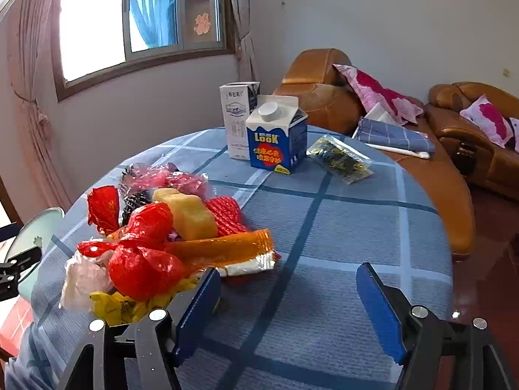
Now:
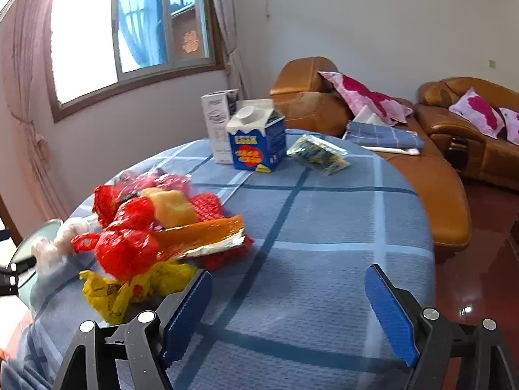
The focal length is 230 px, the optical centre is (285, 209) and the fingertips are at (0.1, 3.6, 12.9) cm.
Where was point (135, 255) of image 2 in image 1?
[157, 279]
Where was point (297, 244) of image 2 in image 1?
[323, 262]
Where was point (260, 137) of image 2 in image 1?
[282, 136]
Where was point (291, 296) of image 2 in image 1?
[321, 320]
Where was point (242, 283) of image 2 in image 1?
[267, 302]
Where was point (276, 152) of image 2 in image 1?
[297, 153]
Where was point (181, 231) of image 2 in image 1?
[203, 245]
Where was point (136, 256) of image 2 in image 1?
[158, 280]
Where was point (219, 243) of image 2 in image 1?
[246, 263]
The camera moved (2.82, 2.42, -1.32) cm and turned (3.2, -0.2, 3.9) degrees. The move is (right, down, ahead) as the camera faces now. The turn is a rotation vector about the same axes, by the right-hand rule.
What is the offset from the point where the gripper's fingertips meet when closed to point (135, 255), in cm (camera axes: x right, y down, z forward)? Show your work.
Same point in image 1: (157, 279)
Lens distortion: noticeable, but triangulation still works here
With the camera's turn undone = (157, 279) rotated by (-3.2, 0.2, -3.9) degrees = (161, 302)
Parallax in y = 302 - 255 = 47 px
Pixels from centre = 302 - 209 = 93 px
Depth = (focal length * move down - pixels from centre * move ahead) / parallax = (230 * 2.42 - 93 * (-1.32)) / 47 = (556.6 - (-122.76)) / 47 = 679.36 / 47 = 14.5 cm
Right of the camera ~ -11.4 cm
Down from the camera ~ 3.5 cm
From the fingertips = (right, down, depth) - fingertips = (-11.4, 3.5, 14.5) - (0.1, 3.6, 12.9) = (-11.5, -0.1, 1.6) cm
Is that point where the fingertips would close? no
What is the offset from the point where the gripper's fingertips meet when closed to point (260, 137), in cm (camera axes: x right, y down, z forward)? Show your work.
Same point in image 1: (282, 136)
Lens distortion: too large to triangulate
Estimated depth ~ 32.8 cm
Right of the camera ~ -3.8 cm
Down from the camera ~ -10.7 cm
From the fingertips = (right, down, depth) - fingertips = (-3.8, -10.7, 32.8) - (0.1, 3.6, 12.9) = (-3.9, -14.3, 19.9) cm
Is that point where the fingertips would close? no
